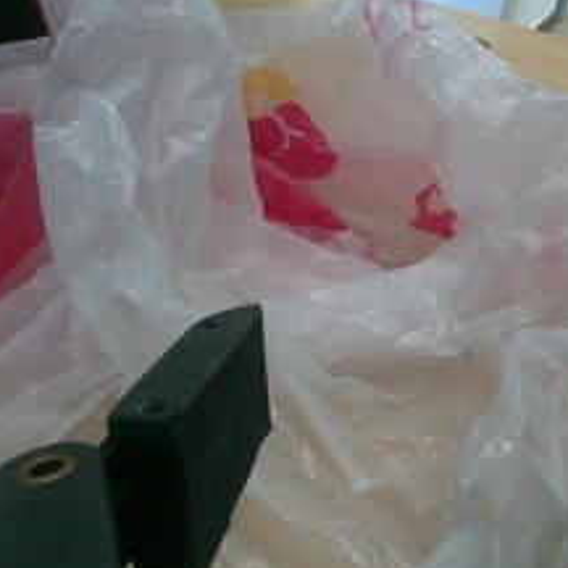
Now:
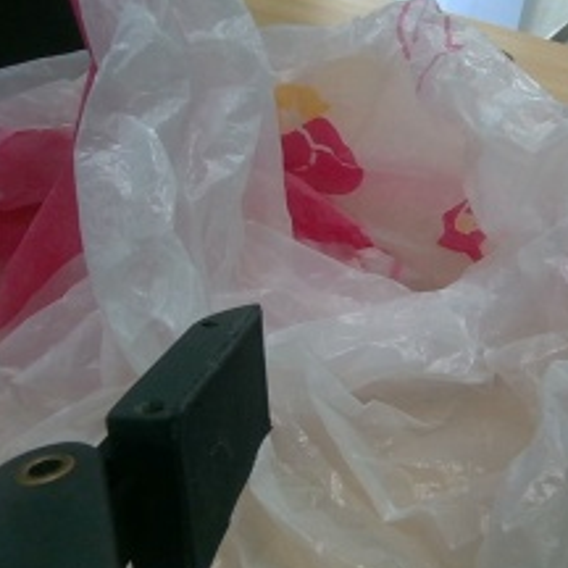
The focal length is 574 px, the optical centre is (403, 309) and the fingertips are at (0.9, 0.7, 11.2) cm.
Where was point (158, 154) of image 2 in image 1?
[118, 129]
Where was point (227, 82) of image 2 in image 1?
[188, 60]
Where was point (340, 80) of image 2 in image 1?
[309, 63]
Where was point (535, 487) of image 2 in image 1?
[493, 445]
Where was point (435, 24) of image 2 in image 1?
[401, 6]
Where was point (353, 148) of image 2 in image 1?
[326, 132]
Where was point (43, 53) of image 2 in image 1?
[8, 39]
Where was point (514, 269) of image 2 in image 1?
[482, 244]
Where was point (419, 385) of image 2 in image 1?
[390, 359]
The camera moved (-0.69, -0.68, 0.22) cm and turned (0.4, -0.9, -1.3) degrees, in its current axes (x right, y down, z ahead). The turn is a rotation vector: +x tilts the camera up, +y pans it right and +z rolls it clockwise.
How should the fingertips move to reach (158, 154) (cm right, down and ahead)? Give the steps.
Same point in image 1: (118, 129)
Lens distortion: small
With the camera's turn undone = (118, 129) rotated by (-0.4, 0.9, 1.3) degrees = (134, 128)
Parallax in y = 128 - 154 = -26 px
Pixels from centre = 128 - 309 = -181 px
Depth = (focal length × move down - pixels from centre × move ahead) / parallax = (574 × (-0.68) - (-181) × 0.22) / (-26) = (-390.32 - (-39.82)) / (-26) = -350.5 / (-26) = 13.5 cm
Right of the camera = (x - centre x) × depth / focal length = (158 - 403) × 13.5 / 574 = -5.8 cm
Down from the camera = (y - centre y) × depth / focal length = (154 - 309) × 13.5 / 574 = -3.6 cm
From the fingertips = (right, down, depth) - fingertips = (-5.8, -3.6, 13.5) - (0.9, 0.7, 11.2) = (-6.7, -4.3, 2.3) cm
Would closing now pinch that exact spot? no
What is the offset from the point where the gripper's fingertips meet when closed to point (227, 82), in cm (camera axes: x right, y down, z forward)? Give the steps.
Same point in image 1: (188, 60)
Lens distortion: small
With the camera's turn undone = (188, 60) rotated by (-0.4, 0.9, 1.3) degrees = (204, 61)
Parallax in x = 204 - 227 = -23 px
Pixels from centre = 204 - 403 = -199 px
Depth = (focal length × move right - pixels from centre × move ahead) / parallax = (574 × (-0.69) - (-199) × 0.22) / (-23) = (-396.06 - (-43.78)) / (-23) = -352.28 / (-23) = 15.3 cm
Right of the camera = (x - centre x) × depth / focal length = (227 - 403) × 15.3 / 574 = -4.7 cm
Down from the camera = (y - centre y) × depth / focal length = (82 - 309) × 15.3 / 574 = -6.1 cm
From the fingertips = (right, down, depth) - fingertips = (-4.7, -6.1, 15.3) - (0.9, 0.7, 11.2) = (-5.6, -6.8, 4.1) cm
Would closing now pinch that exact spot? no
